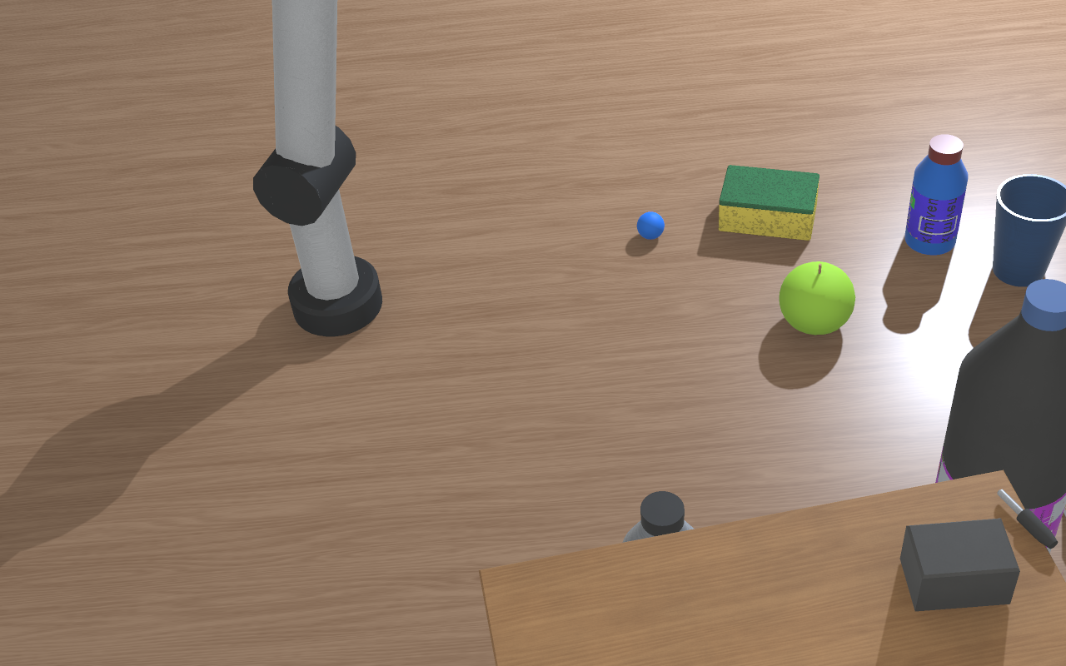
[INFO] the spot at (697,557) to the cup at (1025,236) dist: 0.66 meters.
[INFO] camera-to-sponge at (769,202) distance: 1.33 meters.
[INFO] the cup at (1025,236) depth estimate: 1.23 meters.
[INFO] farther from lens, the spot at (160,445) or the block at (958,564): The spot at (160,445).
[INFO] distance camera to the bottle at (937,197): 1.27 meters.
